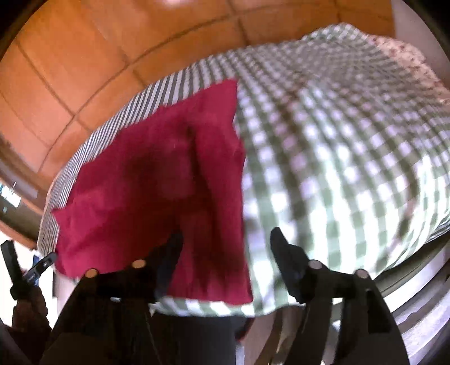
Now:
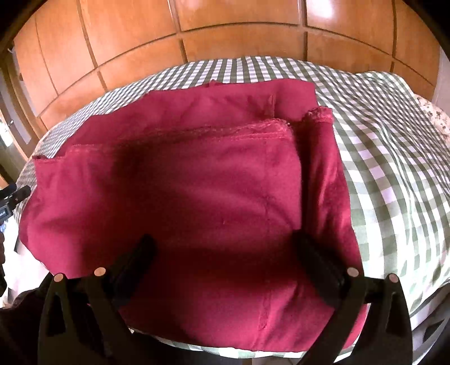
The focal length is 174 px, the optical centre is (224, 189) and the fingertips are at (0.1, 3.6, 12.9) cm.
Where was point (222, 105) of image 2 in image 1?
[160, 133]
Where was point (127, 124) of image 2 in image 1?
[111, 162]
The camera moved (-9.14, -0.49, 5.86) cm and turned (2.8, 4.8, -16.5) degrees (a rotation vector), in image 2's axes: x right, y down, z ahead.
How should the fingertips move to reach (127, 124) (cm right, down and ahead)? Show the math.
Same point in image 1: (111, 162)
Lens distortion: too large to triangulate
Depth by eye ≈ 19.7 cm
Right of the camera ≈ -13.2 cm
Down from the camera ≈ -8.8 cm
From the fingertips = (right, down, depth) − fingertips = (-13.2, -8.8, 19.7) − (0.1, 3.6, 12.9) = (-13.3, -12.4, 6.8) cm
If I closed now, would that point be between the fingertips? no
